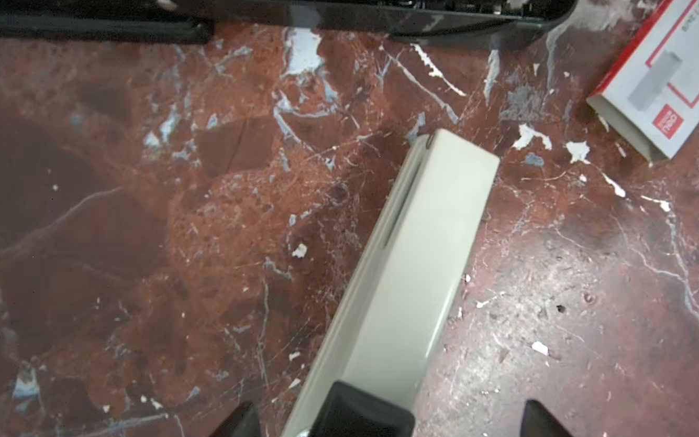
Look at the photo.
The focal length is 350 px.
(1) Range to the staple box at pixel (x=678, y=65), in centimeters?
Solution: 13.0 centimeters
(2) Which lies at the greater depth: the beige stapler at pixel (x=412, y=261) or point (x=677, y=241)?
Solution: Point (x=677, y=241)
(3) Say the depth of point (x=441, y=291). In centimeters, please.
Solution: 10.7 centimeters
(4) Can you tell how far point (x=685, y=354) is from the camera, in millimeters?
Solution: 144 millimeters
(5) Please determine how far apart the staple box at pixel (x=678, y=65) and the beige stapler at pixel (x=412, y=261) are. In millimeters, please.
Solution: 137 millimeters
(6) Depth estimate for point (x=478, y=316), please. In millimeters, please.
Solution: 150 millimeters
